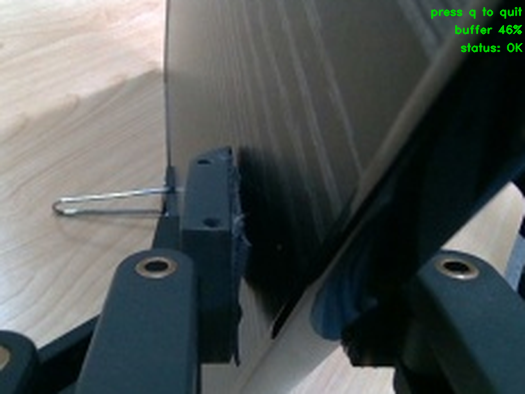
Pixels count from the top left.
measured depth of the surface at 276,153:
88 mm.
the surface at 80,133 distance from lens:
331 mm.
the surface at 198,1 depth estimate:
211 mm.
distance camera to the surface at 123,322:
63 mm.
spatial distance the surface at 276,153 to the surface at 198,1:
148 mm.
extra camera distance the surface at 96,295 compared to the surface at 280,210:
192 mm.
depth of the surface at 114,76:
375 mm.
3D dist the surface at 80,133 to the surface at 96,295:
117 mm.
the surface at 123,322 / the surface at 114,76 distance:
345 mm.
